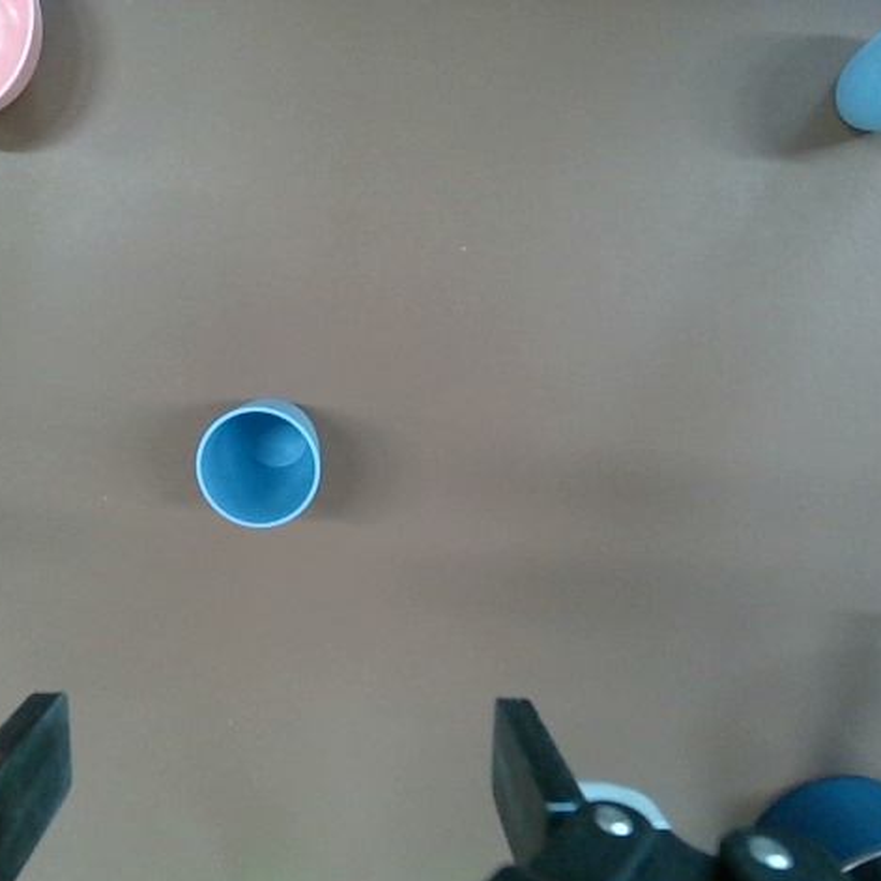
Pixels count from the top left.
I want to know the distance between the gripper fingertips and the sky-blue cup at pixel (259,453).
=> My estimate: 404 millimetres.
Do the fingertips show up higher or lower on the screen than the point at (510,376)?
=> In the 2D image, the fingertips appear lower than the point at (510,376).
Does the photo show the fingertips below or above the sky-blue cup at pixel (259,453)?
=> In the photo, the fingertips are below the sky-blue cup at pixel (259,453).
